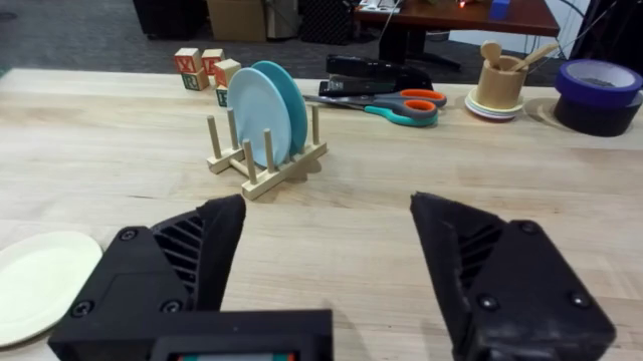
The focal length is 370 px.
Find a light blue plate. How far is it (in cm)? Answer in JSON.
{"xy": [253, 112], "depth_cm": 42.3}
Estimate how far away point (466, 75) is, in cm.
256.2
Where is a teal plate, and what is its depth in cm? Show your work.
Position in the image: (289, 104)
Opposite edges: (268, 61), (304, 147)
Apparent size = √((304 - 268)² + (147 - 61)²) = 93 px
Real size ≈ 10.0 cm
Distance = focal length × real size / apparent size = 370 × 10.0 / 93 = 39.8 cm
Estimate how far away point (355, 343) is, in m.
0.286
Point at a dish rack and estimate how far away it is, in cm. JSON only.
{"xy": [266, 161], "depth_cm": 41.1}
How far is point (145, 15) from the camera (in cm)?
315.5
